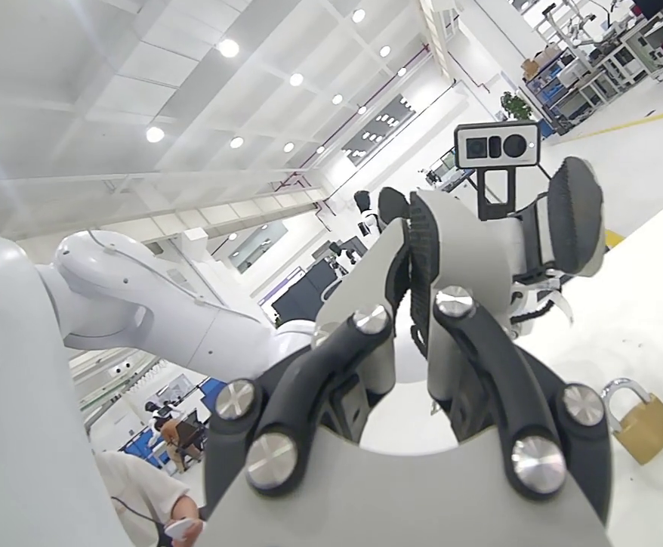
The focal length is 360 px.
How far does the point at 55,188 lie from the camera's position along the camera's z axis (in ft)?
13.41

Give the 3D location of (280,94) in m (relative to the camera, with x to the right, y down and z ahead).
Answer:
(-0.709, -2.519, 5.010)

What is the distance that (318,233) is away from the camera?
246.75 inches

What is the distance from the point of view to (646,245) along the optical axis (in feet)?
1.46

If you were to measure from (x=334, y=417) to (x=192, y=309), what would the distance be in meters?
0.47

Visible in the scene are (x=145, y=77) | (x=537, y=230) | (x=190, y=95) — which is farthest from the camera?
(x=190, y=95)

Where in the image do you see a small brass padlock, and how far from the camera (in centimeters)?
(642, 421), 24.5 centimeters

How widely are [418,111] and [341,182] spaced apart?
1834 millimetres

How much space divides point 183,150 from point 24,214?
1.79 meters

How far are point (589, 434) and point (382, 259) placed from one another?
65 millimetres

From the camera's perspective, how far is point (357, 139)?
20.593ft

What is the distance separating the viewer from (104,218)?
5002 millimetres

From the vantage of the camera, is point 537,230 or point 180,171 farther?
point 180,171

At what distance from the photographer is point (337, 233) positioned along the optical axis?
19.808ft

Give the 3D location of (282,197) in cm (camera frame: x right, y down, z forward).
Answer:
(-84.1, -139.0, 676.5)

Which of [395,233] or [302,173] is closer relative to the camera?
[395,233]

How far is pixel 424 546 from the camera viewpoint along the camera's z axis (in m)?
0.05

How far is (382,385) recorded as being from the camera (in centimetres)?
9.5
